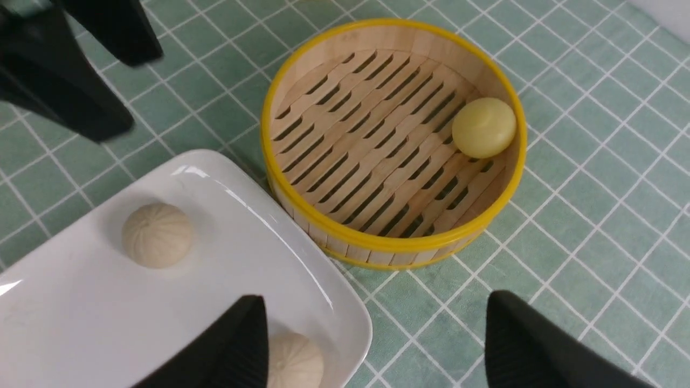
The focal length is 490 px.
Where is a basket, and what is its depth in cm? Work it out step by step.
Pixel: (389, 197)
Edges: (300, 48), (482, 230)
Size in the image = √((482 − 300)² + (230 − 48)²) = 257 px
True size ≈ 22.5 cm
Depth = focal length × true size ÷ size in the image = 490 × 22.5 ÷ 257 = 42.9 cm
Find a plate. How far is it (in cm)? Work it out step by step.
Pixel: (101, 316)
Edges: (8, 269), (336, 269)
Size in the image = 336 − 8 = 328 px
True size ≈ 25.5 cm
Depth = focal length × true size ÷ size in the image = 490 × 25.5 ÷ 328 = 38.1 cm
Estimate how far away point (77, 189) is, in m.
0.437
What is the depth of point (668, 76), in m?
0.541
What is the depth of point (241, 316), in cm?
10.2
